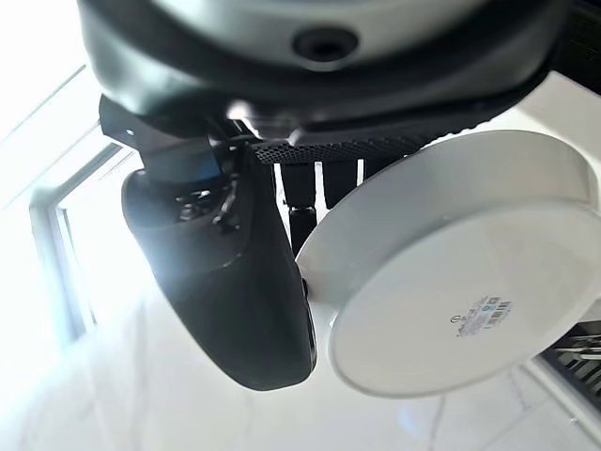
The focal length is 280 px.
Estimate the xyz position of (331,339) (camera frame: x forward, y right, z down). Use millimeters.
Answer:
(114, 13, 42)

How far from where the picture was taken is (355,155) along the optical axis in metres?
0.087

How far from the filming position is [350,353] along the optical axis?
0.122m

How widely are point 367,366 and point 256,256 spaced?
9.7cm

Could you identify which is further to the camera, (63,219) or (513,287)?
(63,219)

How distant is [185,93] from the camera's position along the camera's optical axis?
0.160 ft

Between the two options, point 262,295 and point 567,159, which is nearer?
point 262,295

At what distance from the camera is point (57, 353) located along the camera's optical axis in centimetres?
88.5

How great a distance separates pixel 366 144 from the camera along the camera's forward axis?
78 mm

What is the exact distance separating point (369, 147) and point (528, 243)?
0.236 feet

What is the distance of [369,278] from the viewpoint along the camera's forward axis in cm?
9.9

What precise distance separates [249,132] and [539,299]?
0.465ft

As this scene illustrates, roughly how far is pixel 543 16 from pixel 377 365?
0.423 feet

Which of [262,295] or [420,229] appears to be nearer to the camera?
[262,295]

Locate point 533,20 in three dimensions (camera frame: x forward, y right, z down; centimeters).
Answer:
(4.1, 3.4, -3.2)

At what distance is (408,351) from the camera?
129mm

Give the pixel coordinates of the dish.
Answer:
[460,272]

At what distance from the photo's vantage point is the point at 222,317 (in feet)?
0.210
